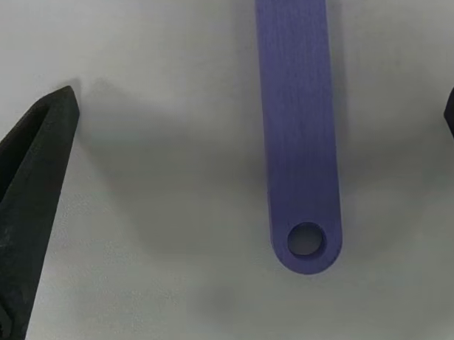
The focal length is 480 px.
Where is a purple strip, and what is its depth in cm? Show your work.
Location: (290, 0)
Endpoints: (263, 105), (331, 100)
Apparent size = √((331 - 263)² + (105 - 100)²) = 68 px
Physical size ≈ 1.7 cm
Depth = focal length × physical size / apparent size = 480 × 1.7 / 68 = 12.0 cm
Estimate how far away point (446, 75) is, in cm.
12.8
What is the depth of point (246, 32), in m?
0.13
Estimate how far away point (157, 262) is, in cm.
12.7
